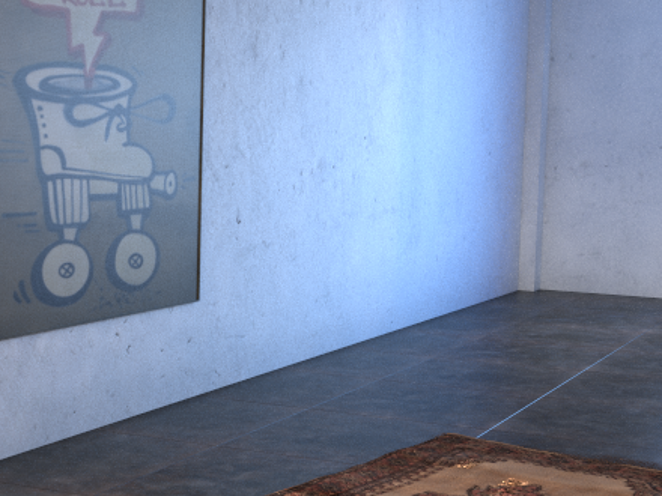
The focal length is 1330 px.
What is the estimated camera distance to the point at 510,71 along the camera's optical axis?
45.0 feet

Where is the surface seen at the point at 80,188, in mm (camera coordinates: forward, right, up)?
(6831, -1281, 304)

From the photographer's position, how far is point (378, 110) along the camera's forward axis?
412 inches

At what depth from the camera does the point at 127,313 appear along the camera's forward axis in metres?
7.30

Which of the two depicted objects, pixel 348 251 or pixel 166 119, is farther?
pixel 348 251

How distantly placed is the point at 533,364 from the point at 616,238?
16.4 feet

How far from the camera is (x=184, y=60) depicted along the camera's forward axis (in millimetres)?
7698

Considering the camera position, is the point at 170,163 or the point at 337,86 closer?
the point at 170,163

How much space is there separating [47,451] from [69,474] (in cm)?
46

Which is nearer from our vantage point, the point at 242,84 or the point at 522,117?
the point at 242,84

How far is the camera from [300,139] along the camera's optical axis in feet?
30.2

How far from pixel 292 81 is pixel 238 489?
12.4ft

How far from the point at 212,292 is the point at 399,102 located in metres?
3.31

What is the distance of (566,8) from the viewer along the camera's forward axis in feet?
46.9

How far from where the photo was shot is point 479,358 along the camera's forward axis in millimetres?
9781

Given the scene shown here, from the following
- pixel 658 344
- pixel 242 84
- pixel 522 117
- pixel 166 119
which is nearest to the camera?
pixel 166 119

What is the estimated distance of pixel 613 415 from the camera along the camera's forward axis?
783cm

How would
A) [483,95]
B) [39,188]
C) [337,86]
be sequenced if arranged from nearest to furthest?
[39,188] → [337,86] → [483,95]

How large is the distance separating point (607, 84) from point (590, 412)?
697cm

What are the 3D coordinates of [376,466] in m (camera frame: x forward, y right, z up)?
(6.32, 0.22, -1.04)

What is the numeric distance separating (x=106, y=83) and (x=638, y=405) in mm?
3766

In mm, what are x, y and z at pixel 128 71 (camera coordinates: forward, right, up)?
(7172, -1088, 951)

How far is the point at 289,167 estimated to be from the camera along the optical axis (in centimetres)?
908
